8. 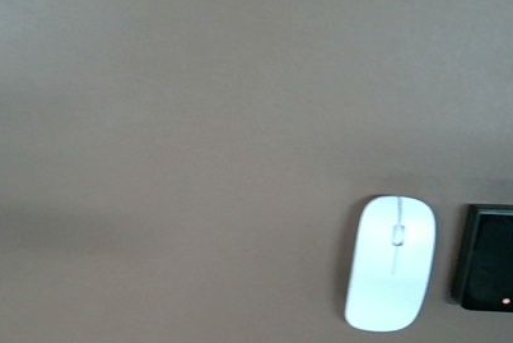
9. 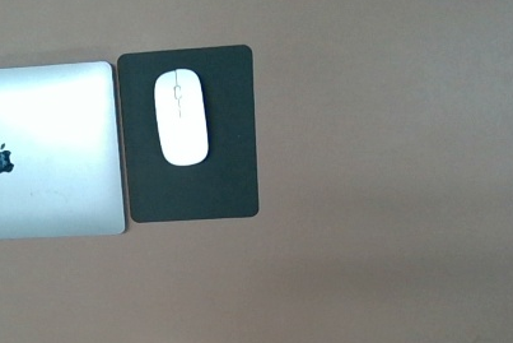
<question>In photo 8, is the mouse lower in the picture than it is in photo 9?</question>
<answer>yes</answer>
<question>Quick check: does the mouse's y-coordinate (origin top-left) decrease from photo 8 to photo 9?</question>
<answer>yes</answer>
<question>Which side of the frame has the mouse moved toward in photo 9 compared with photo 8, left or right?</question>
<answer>left</answer>
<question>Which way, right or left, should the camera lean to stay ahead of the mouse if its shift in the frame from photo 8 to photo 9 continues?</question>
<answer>left</answer>
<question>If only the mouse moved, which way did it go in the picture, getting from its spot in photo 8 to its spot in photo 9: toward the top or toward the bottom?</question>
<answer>toward the top</answer>
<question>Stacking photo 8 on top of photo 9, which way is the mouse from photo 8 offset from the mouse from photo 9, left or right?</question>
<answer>right</answer>
